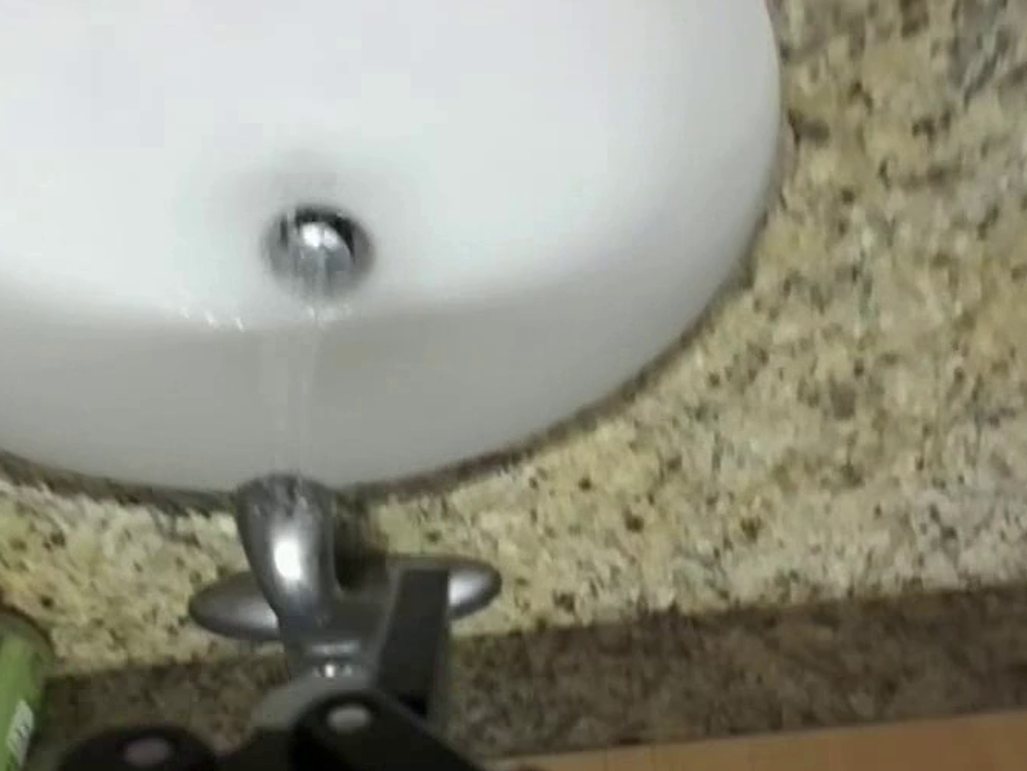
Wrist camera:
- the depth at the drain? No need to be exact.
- 44 cm
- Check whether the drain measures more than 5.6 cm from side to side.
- No
